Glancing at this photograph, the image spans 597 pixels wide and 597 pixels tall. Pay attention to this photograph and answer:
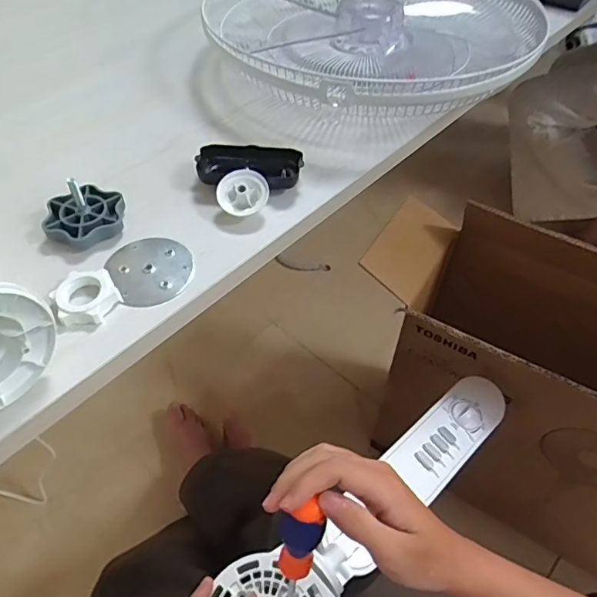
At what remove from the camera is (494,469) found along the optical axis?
3.323ft

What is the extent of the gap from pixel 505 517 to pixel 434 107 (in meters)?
0.84

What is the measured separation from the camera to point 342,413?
125.6 cm

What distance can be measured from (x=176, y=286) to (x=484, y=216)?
560 mm

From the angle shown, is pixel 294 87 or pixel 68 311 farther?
pixel 294 87

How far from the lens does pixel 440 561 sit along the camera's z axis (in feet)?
1.17

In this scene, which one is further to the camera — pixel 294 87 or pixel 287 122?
pixel 287 122

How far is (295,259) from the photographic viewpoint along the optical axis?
149.4 cm

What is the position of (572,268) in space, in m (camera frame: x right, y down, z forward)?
(0.423, -0.046, 0.799)

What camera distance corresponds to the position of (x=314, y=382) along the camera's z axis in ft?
4.21

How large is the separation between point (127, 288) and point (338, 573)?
341mm

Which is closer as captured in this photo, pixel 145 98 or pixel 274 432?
pixel 145 98

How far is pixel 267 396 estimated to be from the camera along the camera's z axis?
50.25 inches

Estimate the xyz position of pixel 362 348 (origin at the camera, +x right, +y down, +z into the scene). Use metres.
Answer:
(0.175, 0.135, 1.413)

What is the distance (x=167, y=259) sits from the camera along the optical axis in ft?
1.59

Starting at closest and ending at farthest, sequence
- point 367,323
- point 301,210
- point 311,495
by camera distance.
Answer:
point 311,495 < point 301,210 < point 367,323

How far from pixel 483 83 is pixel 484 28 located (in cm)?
25.1

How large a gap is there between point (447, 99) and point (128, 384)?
0.94 meters

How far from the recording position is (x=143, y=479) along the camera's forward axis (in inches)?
43.56

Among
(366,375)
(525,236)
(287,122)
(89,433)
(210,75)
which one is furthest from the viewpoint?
(366,375)

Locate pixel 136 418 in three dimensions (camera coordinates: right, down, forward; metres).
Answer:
(-0.368, 0.271, 1.174)

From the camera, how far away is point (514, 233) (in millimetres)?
829

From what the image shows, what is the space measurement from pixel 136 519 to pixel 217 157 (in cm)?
81.5
